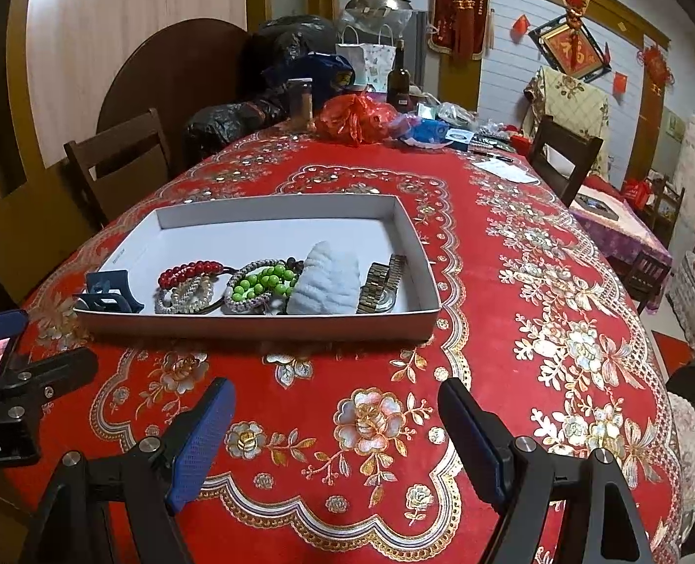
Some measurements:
Question: How far from the white shallow tray at column 280, row 205 is the metal watch at column 379, row 286?
Answer: roughly 0.197 metres

Question: Can you measure point column 325, row 138 to the bottle at column 398, row 83?
Answer: roughly 0.377 metres

Question: Now determine: the metal watch at column 379, row 286 or point column 527, row 490, which is farther from the camera?
Answer: the metal watch at column 379, row 286

Question: What is the true 3D distance from point column 585, row 353 to point column 369, row 486?
Answer: roughly 0.238 metres

Question: Which is nearer to the camera, would you say: the white shallow tray at column 280, row 205 or the bottle at column 398, row 83?
Answer: the white shallow tray

Question: I'd like the distance from the camera to point column 317, row 297.
Answer: roughly 0.224 metres

Question: How far away does point column 585, row 353 sit from the point where this was shot?
Answer: roughly 0.223 metres

